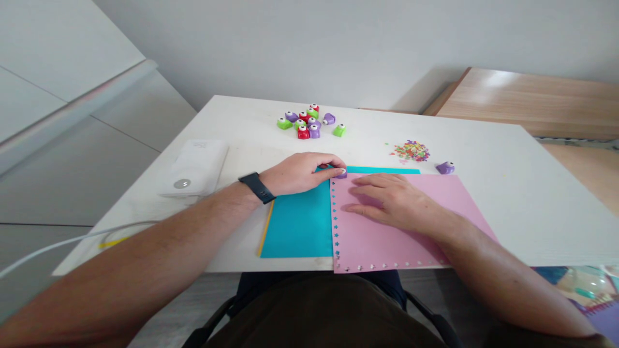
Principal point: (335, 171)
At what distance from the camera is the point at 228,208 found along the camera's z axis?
17.4 cm

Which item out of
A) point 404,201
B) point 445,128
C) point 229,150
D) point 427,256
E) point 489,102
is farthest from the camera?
point 489,102

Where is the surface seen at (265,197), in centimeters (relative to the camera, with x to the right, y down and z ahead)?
(-9.3, 4.5, 19.9)

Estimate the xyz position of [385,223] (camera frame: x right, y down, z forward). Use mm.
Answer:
(76, 105, 231)

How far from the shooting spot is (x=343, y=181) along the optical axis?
0.985 ft

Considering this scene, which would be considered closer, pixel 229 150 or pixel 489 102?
pixel 229 150

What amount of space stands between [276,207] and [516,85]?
4.230 feet

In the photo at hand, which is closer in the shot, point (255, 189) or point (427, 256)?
point (255, 189)

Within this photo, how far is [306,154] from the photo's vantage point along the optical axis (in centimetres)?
23.0

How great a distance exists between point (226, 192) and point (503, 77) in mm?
1206

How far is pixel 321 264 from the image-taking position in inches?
8.64

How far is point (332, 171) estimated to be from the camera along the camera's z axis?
262mm

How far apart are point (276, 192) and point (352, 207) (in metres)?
0.12

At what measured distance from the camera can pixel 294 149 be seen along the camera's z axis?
337 mm

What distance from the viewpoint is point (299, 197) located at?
0.900ft

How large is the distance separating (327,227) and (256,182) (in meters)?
0.15

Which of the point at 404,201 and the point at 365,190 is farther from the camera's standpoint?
the point at 365,190

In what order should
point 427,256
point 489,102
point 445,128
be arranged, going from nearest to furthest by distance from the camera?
point 427,256, point 445,128, point 489,102

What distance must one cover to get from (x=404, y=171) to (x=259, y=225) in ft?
1.04

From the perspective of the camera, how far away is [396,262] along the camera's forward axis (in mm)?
232

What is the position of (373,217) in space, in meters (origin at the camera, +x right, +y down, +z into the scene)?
(0.060, 0.096, 0.237)

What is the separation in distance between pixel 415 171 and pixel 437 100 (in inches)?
31.09

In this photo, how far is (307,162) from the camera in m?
0.22
